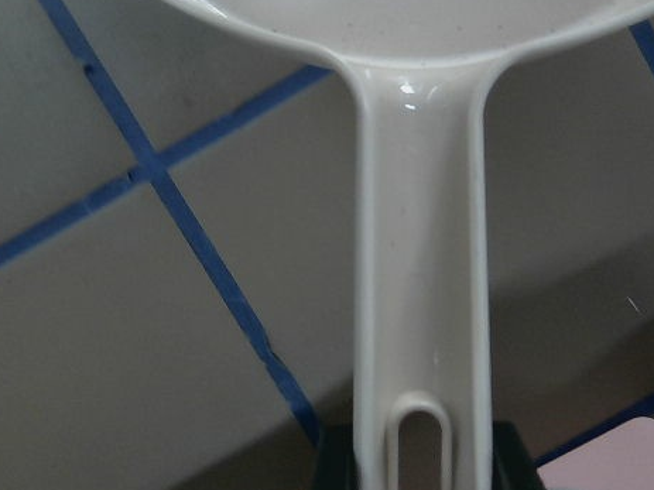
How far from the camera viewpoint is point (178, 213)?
32.7 centimetres

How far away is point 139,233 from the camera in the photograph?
13.00 inches

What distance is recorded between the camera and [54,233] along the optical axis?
13.13 inches

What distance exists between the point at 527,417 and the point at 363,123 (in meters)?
0.229

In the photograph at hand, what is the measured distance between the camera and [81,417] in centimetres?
34.6

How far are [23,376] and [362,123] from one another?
267 mm

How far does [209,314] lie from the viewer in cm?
33.3

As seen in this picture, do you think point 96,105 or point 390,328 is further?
point 96,105

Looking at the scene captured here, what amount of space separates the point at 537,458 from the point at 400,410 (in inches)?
8.60

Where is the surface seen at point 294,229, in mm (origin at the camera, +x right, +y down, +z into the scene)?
(-16, -8, 324)

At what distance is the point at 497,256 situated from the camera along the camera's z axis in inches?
12.55

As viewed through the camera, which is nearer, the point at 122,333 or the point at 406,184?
the point at 406,184

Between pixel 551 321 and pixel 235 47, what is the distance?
0.669 feet

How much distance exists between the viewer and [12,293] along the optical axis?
33.9cm

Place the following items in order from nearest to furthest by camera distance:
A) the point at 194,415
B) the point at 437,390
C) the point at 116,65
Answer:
the point at 437,390 → the point at 116,65 → the point at 194,415

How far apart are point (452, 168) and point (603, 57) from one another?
0.638 feet

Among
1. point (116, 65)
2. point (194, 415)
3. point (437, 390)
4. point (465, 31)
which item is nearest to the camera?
point (437, 390)

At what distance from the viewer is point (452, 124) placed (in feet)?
0.505

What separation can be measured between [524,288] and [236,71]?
0.576 ft

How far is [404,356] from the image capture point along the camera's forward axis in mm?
150

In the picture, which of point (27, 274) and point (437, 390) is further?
point (27, 274)

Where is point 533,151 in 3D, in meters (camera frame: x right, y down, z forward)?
(0.099, -0.045, 0.311)

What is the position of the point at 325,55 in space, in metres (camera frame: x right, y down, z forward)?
(0.000, -0.046, 0.160)
